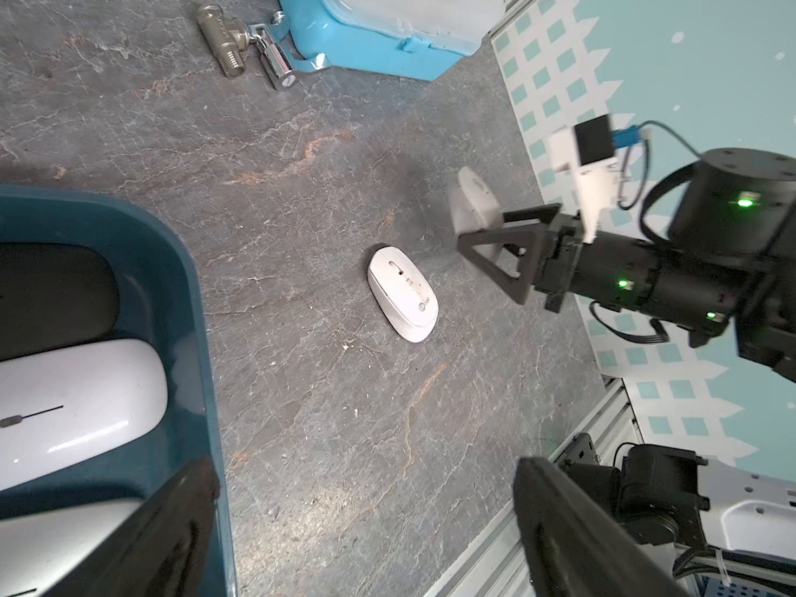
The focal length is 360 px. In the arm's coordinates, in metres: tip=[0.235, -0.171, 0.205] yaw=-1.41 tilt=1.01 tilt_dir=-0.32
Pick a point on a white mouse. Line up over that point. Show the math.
White mouse: at (2, 423)
Where the gripper would land: (186, 453)
Offset right in the image ≈ -0.092 m
Offset up in the image ≈ 0.015 m
Image right, in the arm's axes = (cos(yaw), sin(yaw)) = (cos(-1.41), sin(-1.41)) = (0.160, -0.987)
Image up, in the arm's axes = (-sin(yaw), cos(yaw)) = (0.987, 0.160)
Move = offset right × image right + offset up × image up = -0.092 × (0.160, -0.987) + 0.015 × (0.987, 0.160) = (0.000, 0.093) m
New position = tip + move = (0.235, -0.171) + (0.000, 0.093) = (0.235, -0.078) m
Distance to move = √(0.000² + 0.093²) = 0.093 m
Lined up to begin with (within 0.02 m)? 0.093 ≥ 0.02, so no
